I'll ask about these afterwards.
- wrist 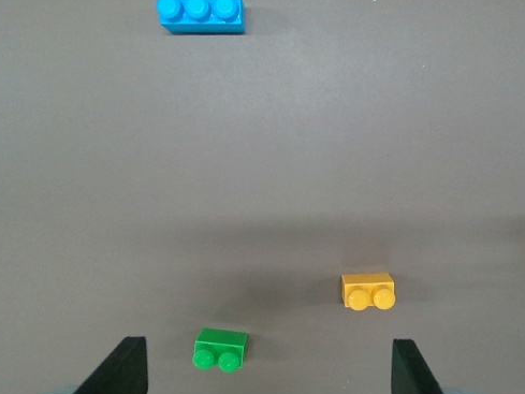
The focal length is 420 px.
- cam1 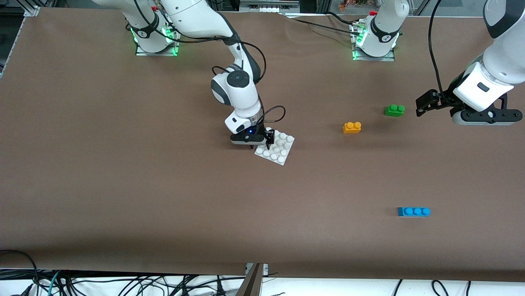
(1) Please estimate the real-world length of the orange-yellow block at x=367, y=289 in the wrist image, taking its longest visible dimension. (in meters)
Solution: 0.067
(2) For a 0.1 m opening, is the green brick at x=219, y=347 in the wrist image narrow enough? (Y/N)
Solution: Y
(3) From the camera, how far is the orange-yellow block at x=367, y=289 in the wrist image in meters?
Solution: 0.518
